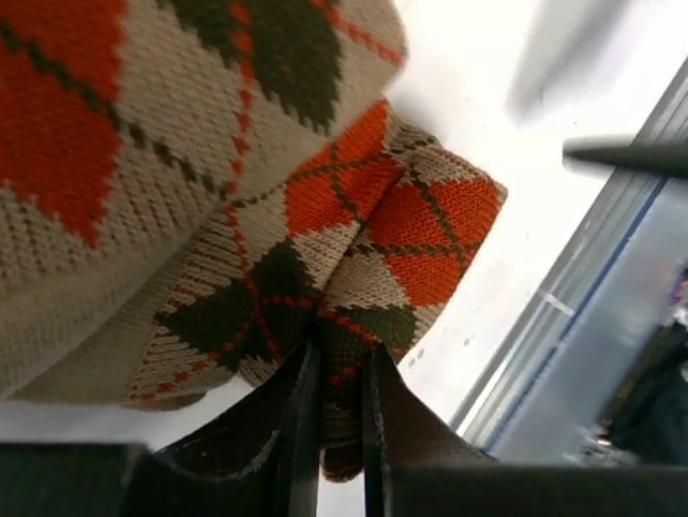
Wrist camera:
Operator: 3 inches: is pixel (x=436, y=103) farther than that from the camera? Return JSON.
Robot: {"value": true}
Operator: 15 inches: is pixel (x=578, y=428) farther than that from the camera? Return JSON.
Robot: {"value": true}
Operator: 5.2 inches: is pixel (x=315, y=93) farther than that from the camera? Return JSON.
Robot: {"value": false}
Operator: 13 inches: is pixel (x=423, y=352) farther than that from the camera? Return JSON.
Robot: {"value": false}
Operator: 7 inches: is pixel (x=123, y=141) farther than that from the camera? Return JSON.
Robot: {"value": false}
